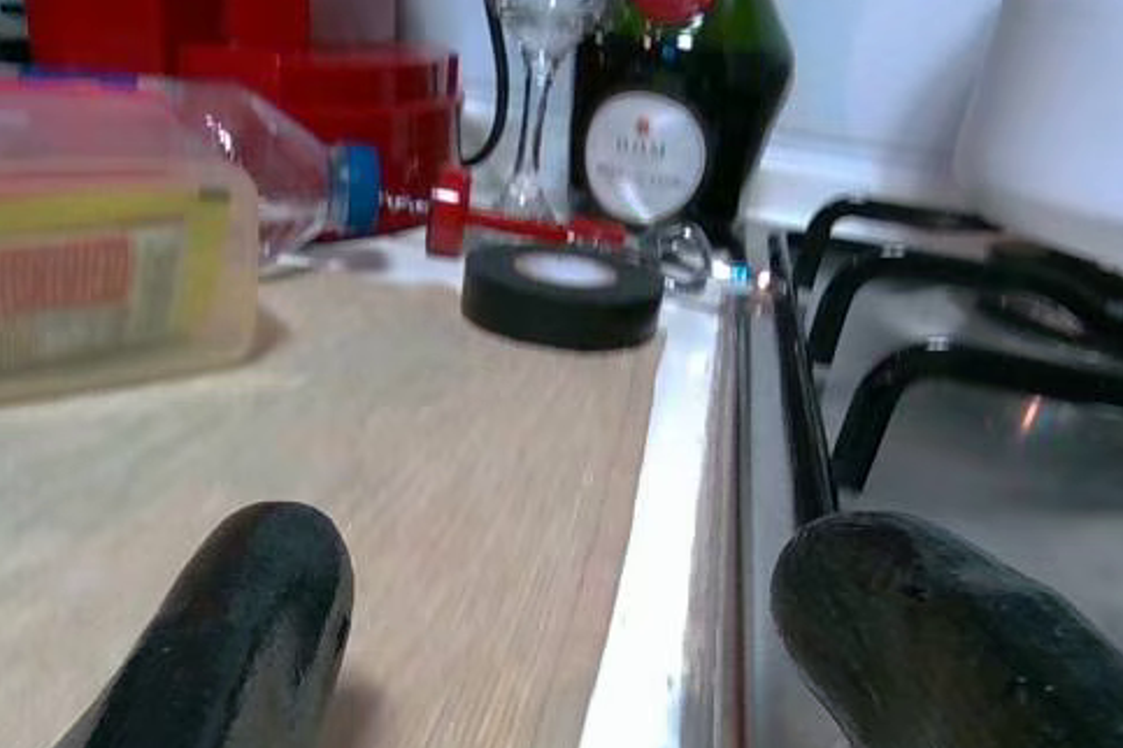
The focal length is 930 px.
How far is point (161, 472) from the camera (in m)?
0.207
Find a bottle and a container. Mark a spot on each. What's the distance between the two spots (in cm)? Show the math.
Bottle: pixel (682, 77), depth ~ 41.8 cm
Container: pixel (52, 240), depth ~ 21.7 cm
Gap across the image ~ 22.7 cm
Depth gap = 41.8 - 21.7 = 20.1 cm
Straight-line distance = sqrt(gap across the image**2 + depth gap**2) = sqrt(22.7**2 + 20.1**2) = 30.3 cm
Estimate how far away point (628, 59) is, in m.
0.419
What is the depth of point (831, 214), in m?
0.387
